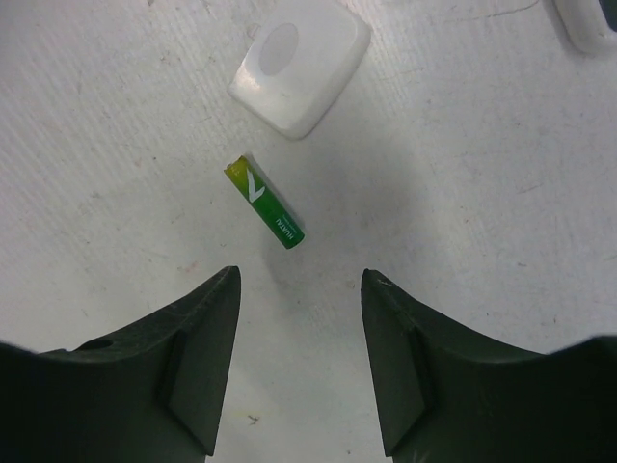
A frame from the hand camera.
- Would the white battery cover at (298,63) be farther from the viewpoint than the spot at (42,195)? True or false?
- False
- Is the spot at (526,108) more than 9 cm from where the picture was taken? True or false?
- True
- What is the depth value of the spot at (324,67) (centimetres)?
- Approx. 13.8 cm
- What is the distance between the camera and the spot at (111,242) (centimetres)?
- Approx. 17.7 cm
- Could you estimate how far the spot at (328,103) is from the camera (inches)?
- Approx. 5.7 in
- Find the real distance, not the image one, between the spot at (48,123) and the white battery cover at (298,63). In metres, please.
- Approx. 0.107 m
